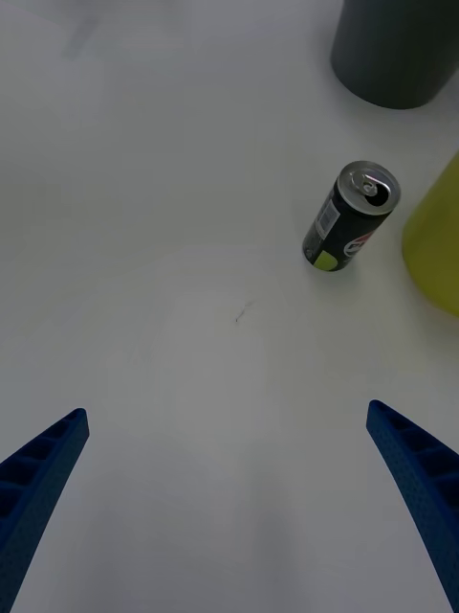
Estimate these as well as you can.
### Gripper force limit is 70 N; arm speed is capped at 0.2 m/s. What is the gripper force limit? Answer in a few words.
70 N

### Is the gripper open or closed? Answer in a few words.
The gripper is open.

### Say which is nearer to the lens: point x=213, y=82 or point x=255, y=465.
Point x=255, y=465.

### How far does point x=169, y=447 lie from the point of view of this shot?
Approx. 300 millimeters.

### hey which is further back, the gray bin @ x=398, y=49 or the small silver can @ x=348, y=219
The gray bin.

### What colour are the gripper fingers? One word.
Blue

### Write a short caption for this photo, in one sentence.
A small opened drink can stands on a white surface beside two partly visible containers.

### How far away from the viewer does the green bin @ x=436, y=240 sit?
Approx. 342 millimeters.

